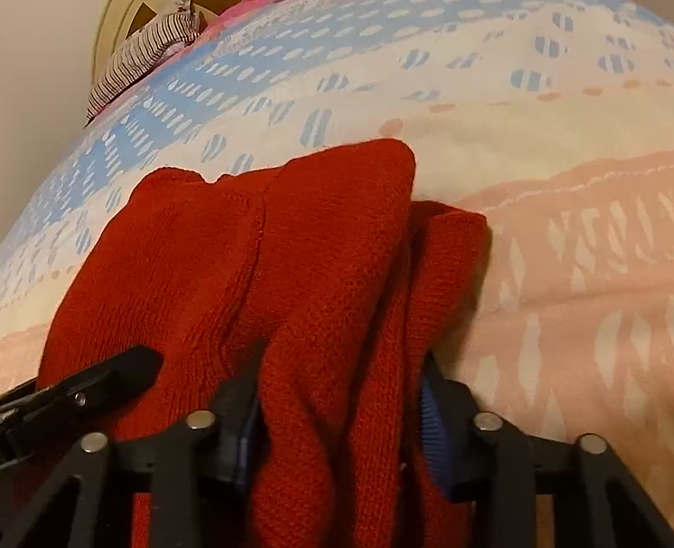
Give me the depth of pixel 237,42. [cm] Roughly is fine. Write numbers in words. Sixty-four centimetres
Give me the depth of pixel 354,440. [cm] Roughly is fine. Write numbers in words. Nine centimetres
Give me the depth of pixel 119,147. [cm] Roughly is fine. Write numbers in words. Fifty-three centimetres
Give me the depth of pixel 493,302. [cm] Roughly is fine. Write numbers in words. Twelve centimetres
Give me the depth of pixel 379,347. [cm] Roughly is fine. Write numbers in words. Ten centimetres
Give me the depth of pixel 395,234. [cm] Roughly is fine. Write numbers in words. Eleven centimetres
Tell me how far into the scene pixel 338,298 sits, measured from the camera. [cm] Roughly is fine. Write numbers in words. Ten centimetres
